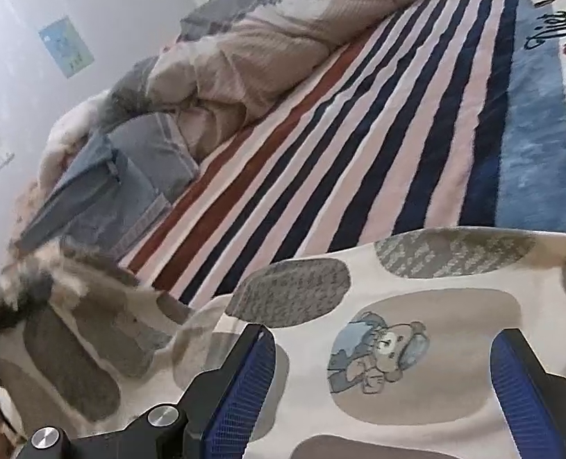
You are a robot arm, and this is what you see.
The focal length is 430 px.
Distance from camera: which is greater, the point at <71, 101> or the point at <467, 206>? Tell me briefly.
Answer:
I'd go with the point at <71, 101>.
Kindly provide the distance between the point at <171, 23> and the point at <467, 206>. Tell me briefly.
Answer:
The distance is about 3542 mm.
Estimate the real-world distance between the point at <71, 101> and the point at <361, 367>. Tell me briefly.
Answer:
It's about 2860 mm.
